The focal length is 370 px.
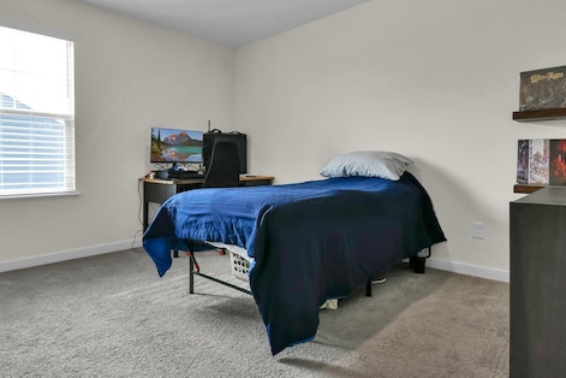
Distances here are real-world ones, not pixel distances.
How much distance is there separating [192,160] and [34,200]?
1.74m

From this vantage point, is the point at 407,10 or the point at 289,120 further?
the point at 289,120

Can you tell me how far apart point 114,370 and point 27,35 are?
305 centimetres

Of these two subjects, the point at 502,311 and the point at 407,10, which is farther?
the point at 407,10

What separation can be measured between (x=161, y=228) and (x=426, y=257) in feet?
7.08

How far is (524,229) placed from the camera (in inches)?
48.7

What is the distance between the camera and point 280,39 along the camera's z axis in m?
4.44

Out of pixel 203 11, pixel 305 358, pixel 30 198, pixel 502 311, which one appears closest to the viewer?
pixel 305 358

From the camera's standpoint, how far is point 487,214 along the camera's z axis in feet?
10.1

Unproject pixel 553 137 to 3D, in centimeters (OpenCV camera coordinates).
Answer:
(190, -36, 278)

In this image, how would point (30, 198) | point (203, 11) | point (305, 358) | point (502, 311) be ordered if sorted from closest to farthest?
1. point (305, 358)
2. point (502, 311)
3. point (30, 198)
4. point (203, 11)

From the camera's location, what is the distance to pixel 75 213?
11.1ft

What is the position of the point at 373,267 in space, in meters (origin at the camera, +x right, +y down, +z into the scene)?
(0.54, 0.48, 2.28)

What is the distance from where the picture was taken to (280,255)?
167 cm

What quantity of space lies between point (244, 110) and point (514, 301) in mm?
4079

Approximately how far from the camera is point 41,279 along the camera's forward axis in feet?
8.96

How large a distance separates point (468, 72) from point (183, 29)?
3.00 metres

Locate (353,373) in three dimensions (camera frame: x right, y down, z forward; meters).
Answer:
(0.30, 0.80, 1.61)

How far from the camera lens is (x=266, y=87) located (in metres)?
4.61

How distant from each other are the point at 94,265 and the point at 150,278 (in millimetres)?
719

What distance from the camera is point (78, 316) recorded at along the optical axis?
209 centimetres

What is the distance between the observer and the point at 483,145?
3067mm

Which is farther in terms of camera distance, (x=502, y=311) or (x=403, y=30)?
(x=403, y=30)
